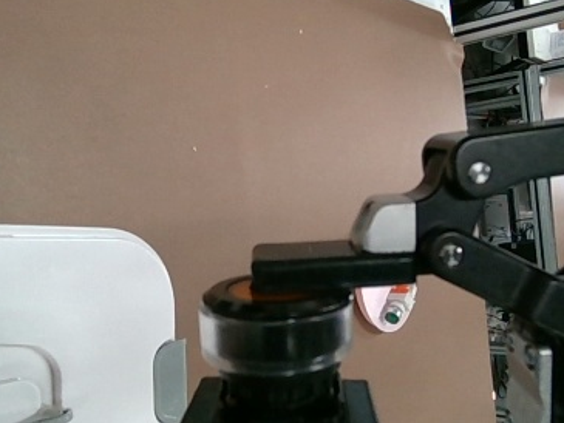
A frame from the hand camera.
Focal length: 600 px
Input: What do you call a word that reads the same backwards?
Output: A palindrome
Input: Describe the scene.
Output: A black robotic gripper reaches in over a flat brown surface, with a round black and clear object at its fingers. A white item with rounded corners and a grey tab lies to the left, and a small pale pink item is partly hidden behind the gripper. Metal framing and clutter show along the right edge.
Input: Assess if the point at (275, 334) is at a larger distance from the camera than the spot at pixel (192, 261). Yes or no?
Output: no
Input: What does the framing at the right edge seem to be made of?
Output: Metal
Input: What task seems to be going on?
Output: The gripper seems to be handling a round object with a black top and a clear band.
